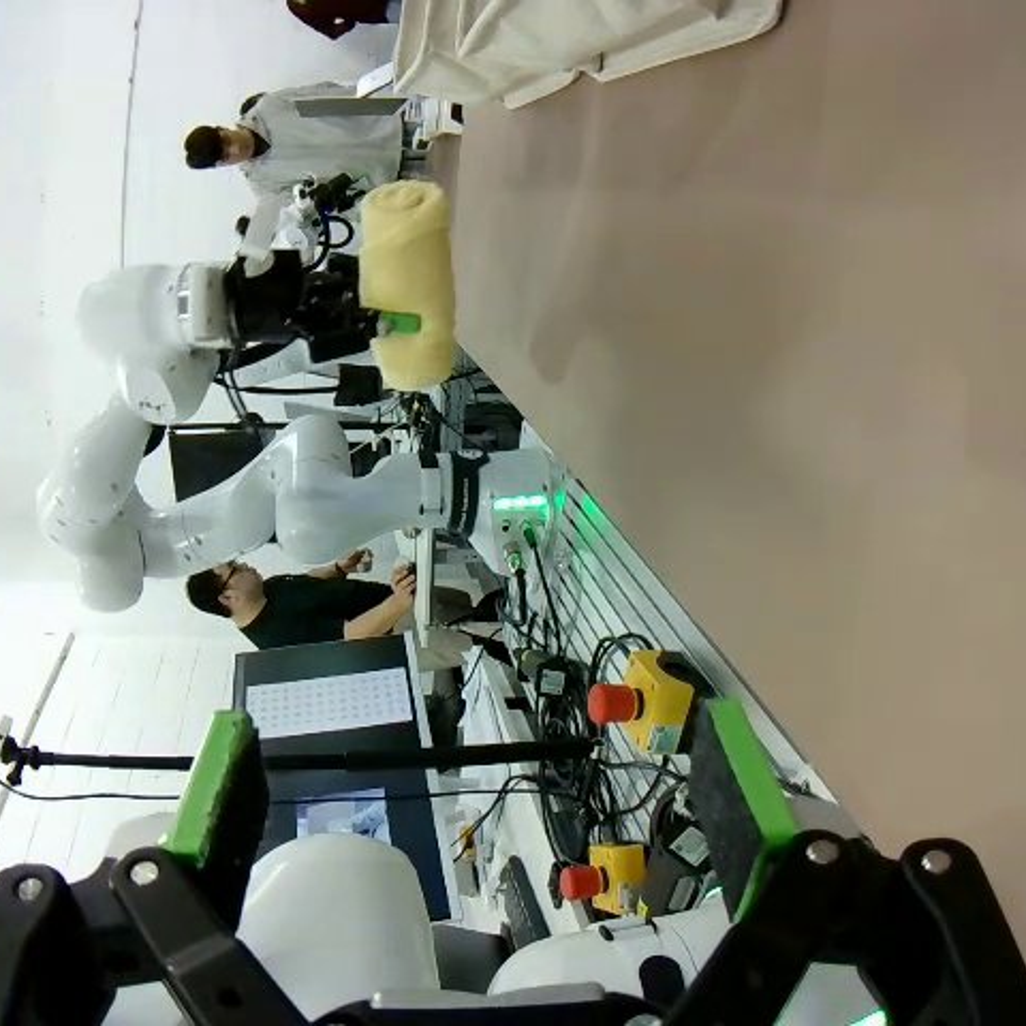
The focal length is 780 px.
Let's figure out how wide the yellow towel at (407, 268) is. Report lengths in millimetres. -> The yellow towel at (407, 268) is approximately 87 mm in width.
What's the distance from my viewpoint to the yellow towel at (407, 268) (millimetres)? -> Along the camera's viewing axis, the yellow towel at (407, 268) is 668 mm out.
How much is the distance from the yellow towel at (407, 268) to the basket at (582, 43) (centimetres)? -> Taking depth into account, the yellow towel at (407, 268) and the basket at (582, 43) are 29.9 cm apart.
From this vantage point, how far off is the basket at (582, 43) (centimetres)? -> The basket at (582, 43) has a depth from the camera of 40.5 cm.
